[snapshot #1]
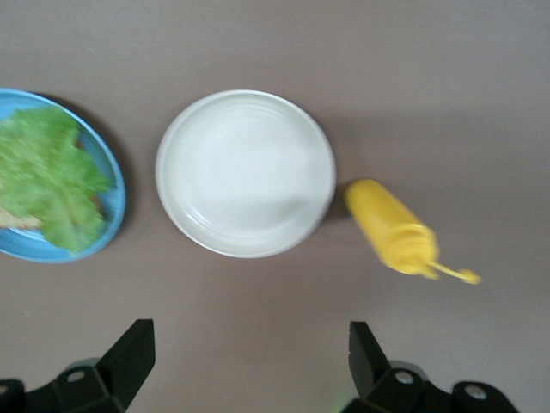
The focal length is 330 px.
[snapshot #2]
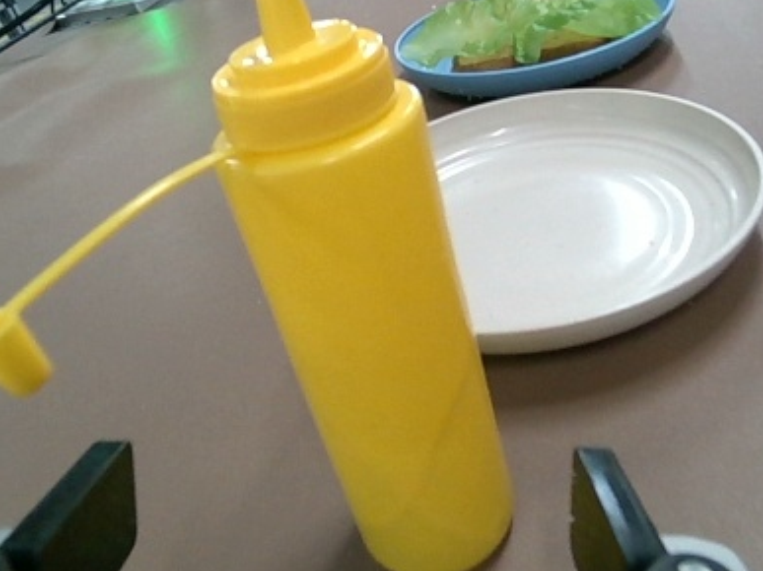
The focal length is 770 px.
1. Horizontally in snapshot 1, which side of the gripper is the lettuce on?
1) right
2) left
2
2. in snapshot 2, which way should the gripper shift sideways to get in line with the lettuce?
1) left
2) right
2
